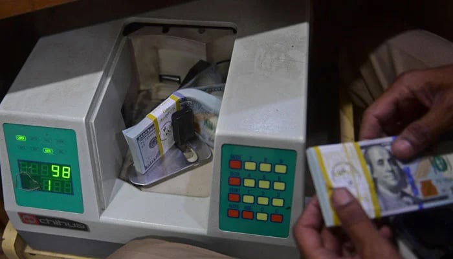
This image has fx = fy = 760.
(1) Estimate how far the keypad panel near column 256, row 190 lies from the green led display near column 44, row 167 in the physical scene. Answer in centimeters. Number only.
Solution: 23.8
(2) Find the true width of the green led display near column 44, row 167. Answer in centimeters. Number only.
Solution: 9.2
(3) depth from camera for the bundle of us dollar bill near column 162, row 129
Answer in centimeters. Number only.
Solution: 88.2
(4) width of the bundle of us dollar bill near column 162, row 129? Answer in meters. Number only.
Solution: 0.077
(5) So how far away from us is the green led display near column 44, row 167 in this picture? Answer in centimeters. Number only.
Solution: 84.7
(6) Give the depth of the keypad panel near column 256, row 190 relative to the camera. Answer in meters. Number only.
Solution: 0.817
